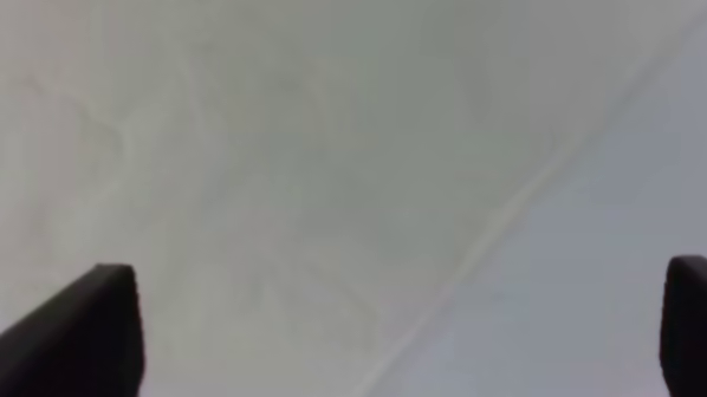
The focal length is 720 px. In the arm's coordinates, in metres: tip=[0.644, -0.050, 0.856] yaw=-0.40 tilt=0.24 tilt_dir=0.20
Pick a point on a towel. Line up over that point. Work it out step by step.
Towel: at (285, 66)
Where the gripper would land: (310, 124)
Error right in the picture ≈ -0.008 m
Error up in the picture ≈ 0.018 m
Picture right, in the arm's axes = (cos(yaw), sin(yaw)) = (cos(-0.40), sin(-0.40)) = (0.921, -0.389)
Picture up, in the arm's axes = (-sin(yaw), cos(yaw)) = (0.389, 0.921)
Move = error right · picture right + error up · picture up = -0.008 · (0.921, -0.389) + 0.018 · (0.389, 0.921) = (0.000, 0.020) m
Target = tip + move = (0.644, -0.050) + (0.000, 0.020) = (0.644, -0.030) m
Distance to move = √(0.000² + 0.020²) = 0.02000 m
Already lined up (within 0.02 m)? 0.02000 ≥ 0.02, so no
